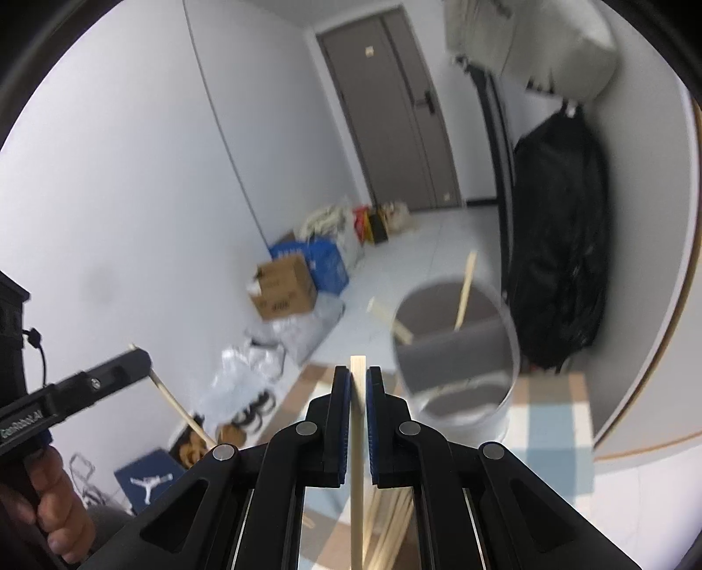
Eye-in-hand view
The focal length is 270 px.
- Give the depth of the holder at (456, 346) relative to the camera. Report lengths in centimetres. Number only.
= 23.3
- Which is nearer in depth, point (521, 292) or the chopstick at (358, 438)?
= chopstick at (358, 438)
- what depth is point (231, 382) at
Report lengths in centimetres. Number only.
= 89.4
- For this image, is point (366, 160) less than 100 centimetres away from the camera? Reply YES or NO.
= NO
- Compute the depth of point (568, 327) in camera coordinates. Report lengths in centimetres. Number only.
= 34.6
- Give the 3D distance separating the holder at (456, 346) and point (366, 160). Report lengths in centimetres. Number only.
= 243.3
